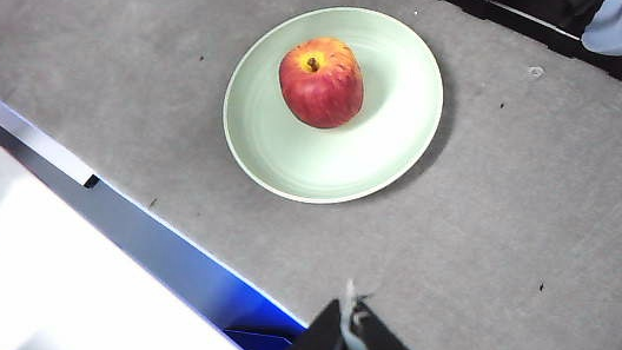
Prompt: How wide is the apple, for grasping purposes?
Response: 7 cm

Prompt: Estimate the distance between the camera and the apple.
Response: 43 cm

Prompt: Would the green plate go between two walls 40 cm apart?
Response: yep

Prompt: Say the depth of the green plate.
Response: 47 cm

